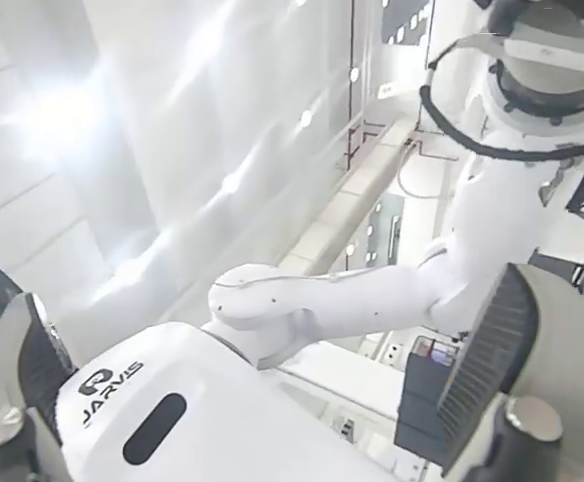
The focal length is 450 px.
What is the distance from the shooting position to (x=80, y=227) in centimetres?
474.9

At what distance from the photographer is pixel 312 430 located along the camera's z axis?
40.7 centimetres

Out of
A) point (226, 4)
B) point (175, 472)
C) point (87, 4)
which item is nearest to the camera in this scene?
point (175, 472)

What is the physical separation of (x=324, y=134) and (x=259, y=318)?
7.500 meters

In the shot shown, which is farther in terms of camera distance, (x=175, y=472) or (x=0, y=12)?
(x=0, y=12)

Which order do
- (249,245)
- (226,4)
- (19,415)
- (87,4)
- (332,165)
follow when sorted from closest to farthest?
(19,415), (87,4), (226,4), (249,245), (332,165)

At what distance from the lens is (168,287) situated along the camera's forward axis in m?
5.878

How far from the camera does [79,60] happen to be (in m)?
4.383

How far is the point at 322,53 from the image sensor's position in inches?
285.52

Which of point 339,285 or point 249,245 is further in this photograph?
point 249,245

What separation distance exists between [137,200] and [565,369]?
18.106 ft

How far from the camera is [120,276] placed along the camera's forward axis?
207.35 inches

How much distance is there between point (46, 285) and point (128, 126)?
195.0cm

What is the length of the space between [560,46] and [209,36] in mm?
5918

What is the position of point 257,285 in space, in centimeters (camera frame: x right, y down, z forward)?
(-4.8, 6.0, 58.6)

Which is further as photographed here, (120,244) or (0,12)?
(120,244)

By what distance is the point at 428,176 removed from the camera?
24.735 ft

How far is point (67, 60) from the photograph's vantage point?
429.9 centimetres

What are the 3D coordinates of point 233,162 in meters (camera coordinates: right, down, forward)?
(-0.849, -1.077, 6.309)

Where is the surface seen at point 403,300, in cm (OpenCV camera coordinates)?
(13.6, 7.6, 56.8)

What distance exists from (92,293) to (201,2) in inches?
143.57

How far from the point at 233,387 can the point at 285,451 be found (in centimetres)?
7.8

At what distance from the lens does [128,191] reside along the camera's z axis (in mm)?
5112
